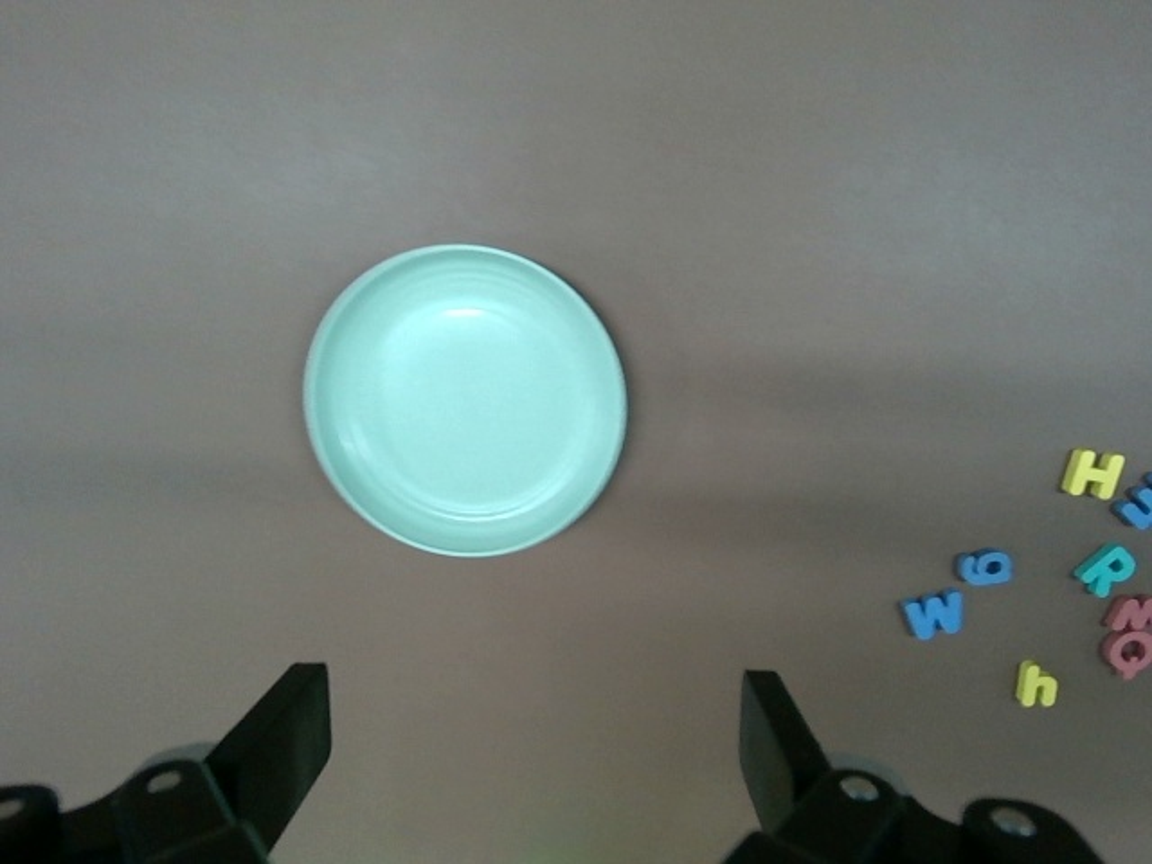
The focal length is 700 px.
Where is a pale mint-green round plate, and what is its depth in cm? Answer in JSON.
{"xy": [465, 404], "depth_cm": 46.1}
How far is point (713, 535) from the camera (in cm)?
48.5
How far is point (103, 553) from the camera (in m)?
0.491
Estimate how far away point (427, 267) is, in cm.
42.8
